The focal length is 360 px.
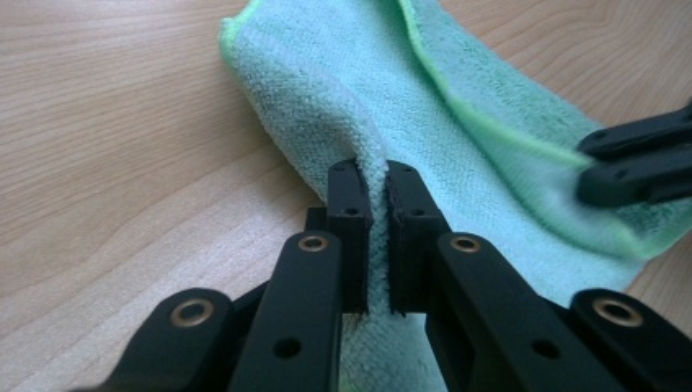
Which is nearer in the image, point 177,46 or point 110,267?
point 110,267

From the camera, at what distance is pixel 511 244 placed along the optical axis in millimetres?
140

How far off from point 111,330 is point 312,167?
75 mm

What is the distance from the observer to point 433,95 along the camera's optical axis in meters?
0.172

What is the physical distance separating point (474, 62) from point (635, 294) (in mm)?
129

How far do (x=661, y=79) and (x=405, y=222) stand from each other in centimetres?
27.9

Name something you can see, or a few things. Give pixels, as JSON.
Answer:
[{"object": "cloth", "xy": [368, 106]}]

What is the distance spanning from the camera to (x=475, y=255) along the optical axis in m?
0.072

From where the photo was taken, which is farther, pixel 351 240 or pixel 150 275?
pixel 150 275

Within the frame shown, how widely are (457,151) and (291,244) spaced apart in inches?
4.24

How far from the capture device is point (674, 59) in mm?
266

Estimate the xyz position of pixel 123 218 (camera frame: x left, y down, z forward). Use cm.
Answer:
(7.3, 0.7, 11.5)

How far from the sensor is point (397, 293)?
0.087 m

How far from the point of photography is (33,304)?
0.099 m

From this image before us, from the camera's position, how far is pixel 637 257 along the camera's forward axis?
15.2 centimetres

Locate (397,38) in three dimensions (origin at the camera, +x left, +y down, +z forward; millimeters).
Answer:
(-27, -82, 184)

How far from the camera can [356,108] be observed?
0.113 m
